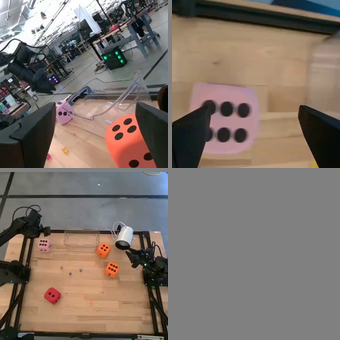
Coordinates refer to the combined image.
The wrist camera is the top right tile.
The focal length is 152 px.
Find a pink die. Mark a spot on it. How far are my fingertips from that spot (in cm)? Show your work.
Where the fingertips would meet: at (253, 111), depth ≈ 11.0 cm
Pink die: at (224, 123), depth ≈ 24.6 cm
Forward = object depth - fingertip depth = 24.6 - 11.0 = 13.6 cm
Right of the fingertips ≈ -3.4 cm
Down from the fingertips ≈ 4.3 cm
Total distance = √(forward² + right² + down²) = √(13.6² + (-3.4)² + 4.3²) = 14.7 cm
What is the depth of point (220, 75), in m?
0.24
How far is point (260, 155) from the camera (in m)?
0.27
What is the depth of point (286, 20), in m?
0.26
